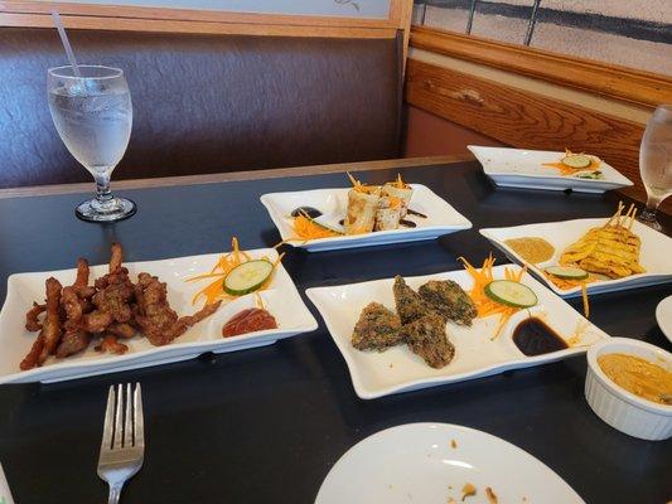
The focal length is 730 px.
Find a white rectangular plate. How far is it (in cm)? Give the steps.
Pixel: (465, 339)
Edge pixels: (332, 337), (607, 337)
Apparent size = 607 - 332 = 275 px
True size ≈ 23.1 cm
Depth = focal length · true size / apparent size = 730 · 23.1 / 275 = 61.3 cm
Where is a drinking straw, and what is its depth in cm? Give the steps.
Pixel: (66, 43)
Edge pixels: (53, 10), (78, 76)
Apparent size = √((78 - 53)² + (76 - 10)²) = 71 px
True size ≈ 7.2 cm
Depth = focal length · true size / apparent size = 730 · 7.2 / 71 = 74.0 cm
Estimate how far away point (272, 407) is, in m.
0.555
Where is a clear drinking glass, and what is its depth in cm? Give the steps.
Pixel: (93, 130)
Edge pixels: (81, 64), (111, 221)
Apparent size = √((111 - 81)² + (221 - 64)²) = 160 px
True size ≈ 16.4 cm
Depth = focal length · true size / apparent size = 730 · 16.4 / 160 = 74.8 cm
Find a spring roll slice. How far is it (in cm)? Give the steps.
Pixel: (361, 212)
Edge pixels: (356, 233), (366, 192)
Apparent size = √((366 - 356)² + (233 - 192)²) = 42 px
True size ≈ 4.5 cm
Depth = focal length · true size / apparent size = 730 · 4.5 / 42 = 78.2 cm
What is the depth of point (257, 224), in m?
0.792
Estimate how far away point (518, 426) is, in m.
0.557
